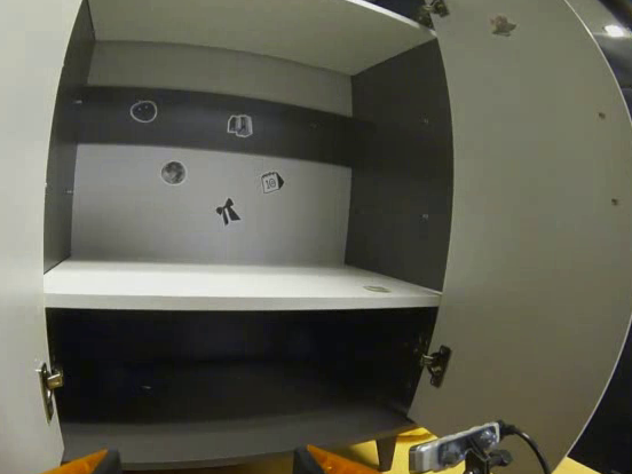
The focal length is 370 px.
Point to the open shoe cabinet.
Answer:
[230, 285]

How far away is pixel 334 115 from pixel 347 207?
205 mm

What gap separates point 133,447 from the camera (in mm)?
290

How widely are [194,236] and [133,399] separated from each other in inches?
12.18

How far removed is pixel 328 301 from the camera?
0.39 metres

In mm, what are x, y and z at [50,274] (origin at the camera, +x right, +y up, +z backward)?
(-294, -41, -331)

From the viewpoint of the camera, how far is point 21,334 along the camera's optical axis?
189 millimetres

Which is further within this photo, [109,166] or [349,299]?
[109,166]

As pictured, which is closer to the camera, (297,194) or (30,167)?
(30,167)

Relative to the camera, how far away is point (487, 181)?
418 millimetres

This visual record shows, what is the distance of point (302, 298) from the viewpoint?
37.2cm

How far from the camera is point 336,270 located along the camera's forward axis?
1.979ft

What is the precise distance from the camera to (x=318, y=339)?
2.278 feet

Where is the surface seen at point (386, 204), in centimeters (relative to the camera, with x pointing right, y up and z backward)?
(12.1, 6.3, -61.2)

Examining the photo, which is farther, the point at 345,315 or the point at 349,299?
the point at 345,315

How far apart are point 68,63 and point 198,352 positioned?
0.56 m

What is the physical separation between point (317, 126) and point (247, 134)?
5.47 inches

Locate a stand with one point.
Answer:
(461, 451)

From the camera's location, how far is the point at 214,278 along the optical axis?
423mm
